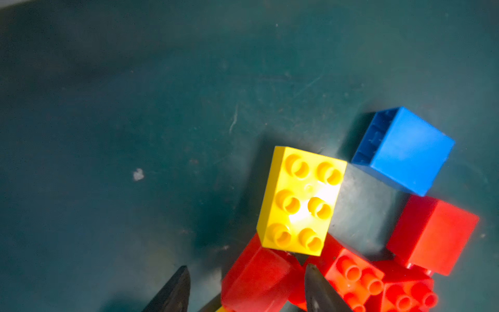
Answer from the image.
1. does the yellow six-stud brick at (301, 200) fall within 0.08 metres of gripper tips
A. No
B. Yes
B
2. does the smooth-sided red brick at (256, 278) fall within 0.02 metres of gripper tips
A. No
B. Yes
B
